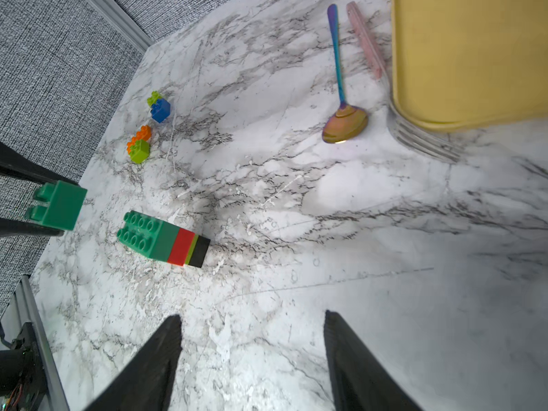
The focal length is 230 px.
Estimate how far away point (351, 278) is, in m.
0.171
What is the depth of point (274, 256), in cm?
21.5
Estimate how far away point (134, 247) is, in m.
0.211
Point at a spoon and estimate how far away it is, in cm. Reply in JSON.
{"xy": [348, 120], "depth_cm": 20.5}
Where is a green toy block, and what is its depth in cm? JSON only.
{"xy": [63, 194], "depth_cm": 17.6}
